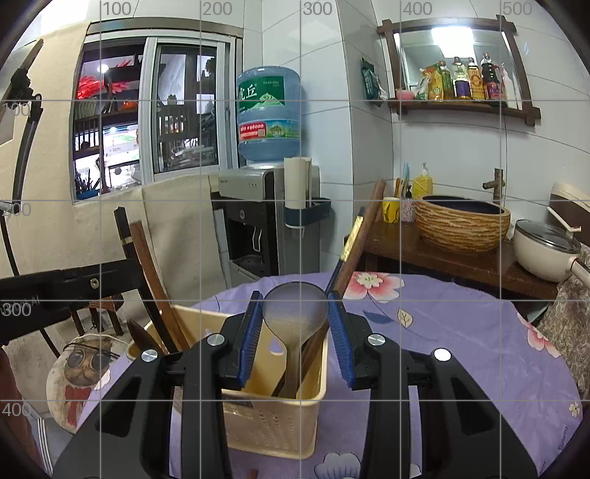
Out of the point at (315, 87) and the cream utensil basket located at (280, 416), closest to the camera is the cream utensil basket located at (280, 416).
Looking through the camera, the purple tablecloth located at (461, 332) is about 28.8 cm away.
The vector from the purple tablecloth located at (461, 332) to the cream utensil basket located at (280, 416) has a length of 35.1 cm.
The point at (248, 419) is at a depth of 11.5 cm.
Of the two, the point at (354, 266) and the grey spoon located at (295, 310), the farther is the point at (354, 266).
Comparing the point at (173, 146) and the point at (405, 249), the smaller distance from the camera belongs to the point at (405, 249).
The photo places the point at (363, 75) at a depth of 71.9 cm.
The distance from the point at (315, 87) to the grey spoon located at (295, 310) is 93.2 cm.
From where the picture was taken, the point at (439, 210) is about 57.5 cm away.
